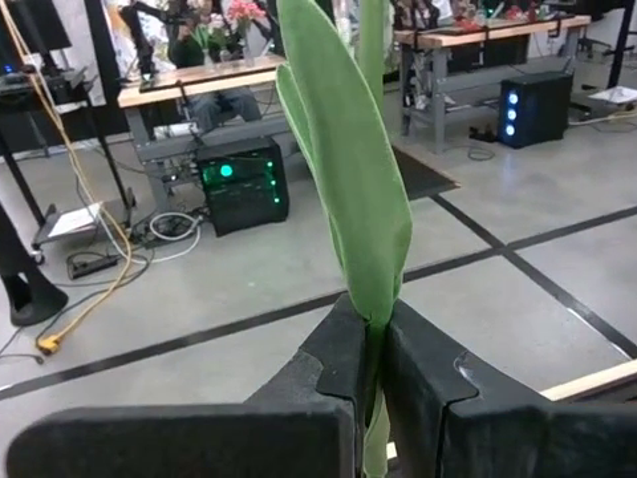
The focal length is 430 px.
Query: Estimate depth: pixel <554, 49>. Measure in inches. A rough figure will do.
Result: Roughly 134 in.
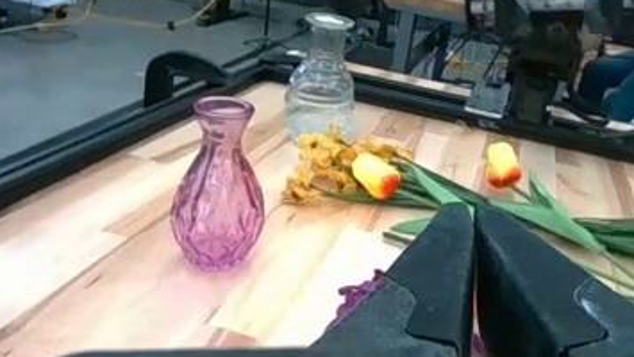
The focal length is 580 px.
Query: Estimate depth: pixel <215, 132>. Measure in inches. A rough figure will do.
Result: Roughly 15 in.
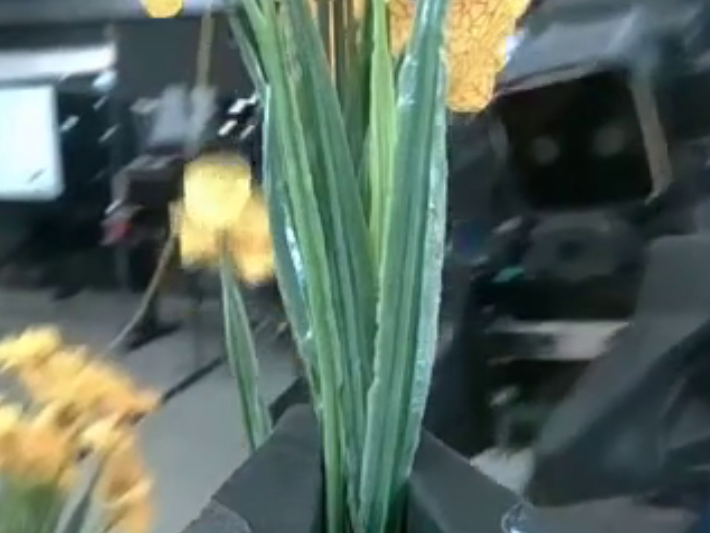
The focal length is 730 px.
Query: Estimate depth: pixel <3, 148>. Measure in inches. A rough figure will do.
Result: Roughly 184 in.
